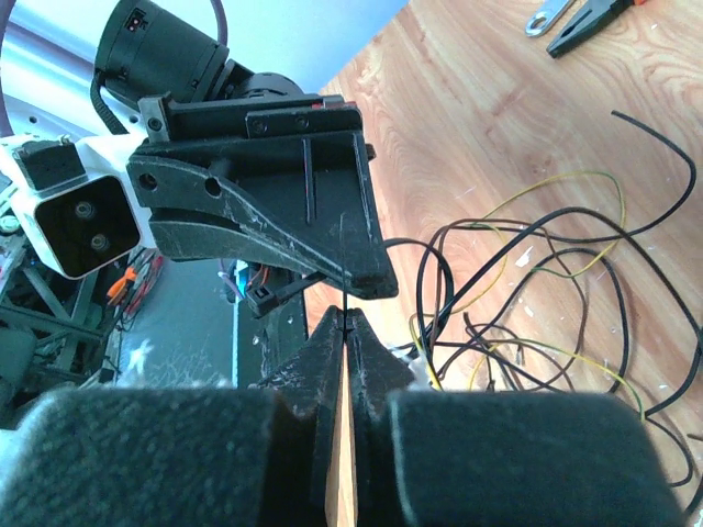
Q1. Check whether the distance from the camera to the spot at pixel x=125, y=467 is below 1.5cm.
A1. No

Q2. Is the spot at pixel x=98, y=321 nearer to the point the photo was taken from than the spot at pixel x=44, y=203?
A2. No

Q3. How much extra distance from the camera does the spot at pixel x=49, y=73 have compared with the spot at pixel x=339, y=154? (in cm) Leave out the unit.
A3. 9.6

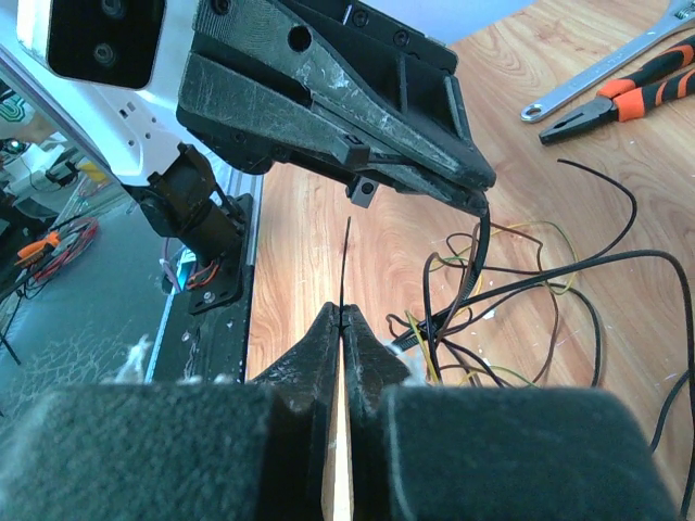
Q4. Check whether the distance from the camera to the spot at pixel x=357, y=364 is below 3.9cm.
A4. No

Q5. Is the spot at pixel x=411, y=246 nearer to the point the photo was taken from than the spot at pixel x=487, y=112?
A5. Yes

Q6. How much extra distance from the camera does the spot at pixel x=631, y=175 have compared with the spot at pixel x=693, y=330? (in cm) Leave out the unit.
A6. 9.3

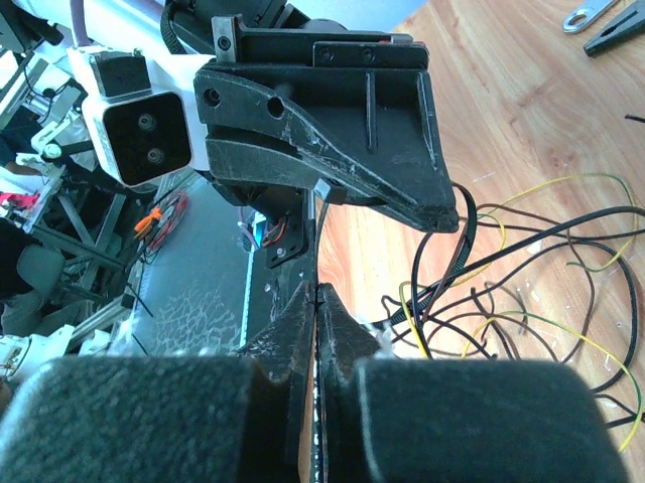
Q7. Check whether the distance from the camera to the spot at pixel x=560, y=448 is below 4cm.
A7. Yes

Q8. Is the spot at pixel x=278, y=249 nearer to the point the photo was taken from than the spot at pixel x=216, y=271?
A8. Yes

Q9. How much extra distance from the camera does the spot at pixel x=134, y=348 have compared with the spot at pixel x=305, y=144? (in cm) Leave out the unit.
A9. 56.5

